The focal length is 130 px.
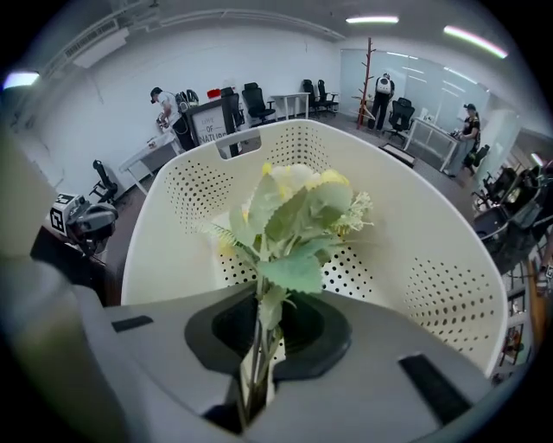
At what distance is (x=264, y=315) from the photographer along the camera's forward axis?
0.083 metres

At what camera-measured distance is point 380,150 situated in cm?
10.8

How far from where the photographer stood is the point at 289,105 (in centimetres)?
319.0

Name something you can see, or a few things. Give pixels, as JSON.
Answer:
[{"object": "flowers", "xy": [289, 221]}, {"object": "white basket", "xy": [432, 216]}]

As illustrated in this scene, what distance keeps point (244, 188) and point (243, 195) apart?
0.059ft

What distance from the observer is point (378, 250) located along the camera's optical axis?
0.479 feet

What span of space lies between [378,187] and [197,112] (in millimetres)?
412

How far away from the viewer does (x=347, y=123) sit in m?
2.988

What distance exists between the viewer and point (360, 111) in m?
2.901

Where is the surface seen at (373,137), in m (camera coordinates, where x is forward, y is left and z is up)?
(2.341, -2.342, 1.910)

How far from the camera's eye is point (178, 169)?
0.171 meters

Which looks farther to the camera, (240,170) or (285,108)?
(285,108)

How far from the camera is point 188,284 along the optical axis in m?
0.124

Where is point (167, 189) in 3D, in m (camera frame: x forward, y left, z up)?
(0.150, 0.148, 0.041)

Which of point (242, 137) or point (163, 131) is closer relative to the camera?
point (242, 137)

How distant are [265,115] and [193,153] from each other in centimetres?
355.6

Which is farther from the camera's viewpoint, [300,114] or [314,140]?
[300,114]

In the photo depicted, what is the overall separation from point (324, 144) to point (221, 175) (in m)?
0.178
